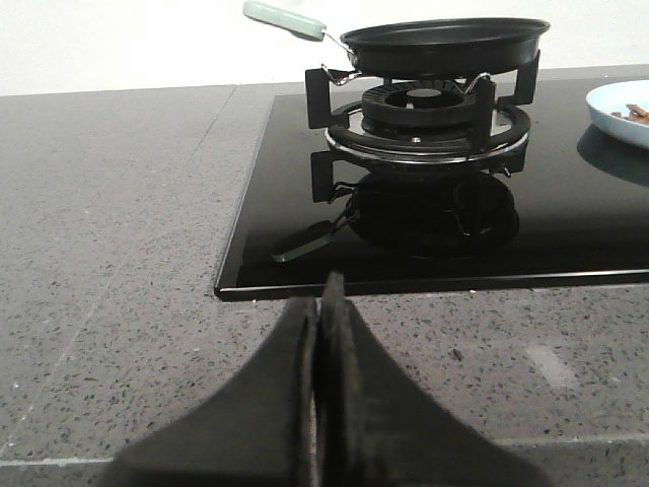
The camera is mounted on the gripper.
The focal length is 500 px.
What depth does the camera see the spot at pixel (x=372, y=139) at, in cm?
Roughly 39.8 cm
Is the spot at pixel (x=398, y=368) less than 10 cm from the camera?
Yep
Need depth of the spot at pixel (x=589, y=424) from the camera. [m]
Roughly 0.172 m
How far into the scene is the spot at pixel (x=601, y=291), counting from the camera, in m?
Roughly 0.238 m
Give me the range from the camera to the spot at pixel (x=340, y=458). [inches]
Roughly 2.9 in
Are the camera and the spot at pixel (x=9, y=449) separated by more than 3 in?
Yep
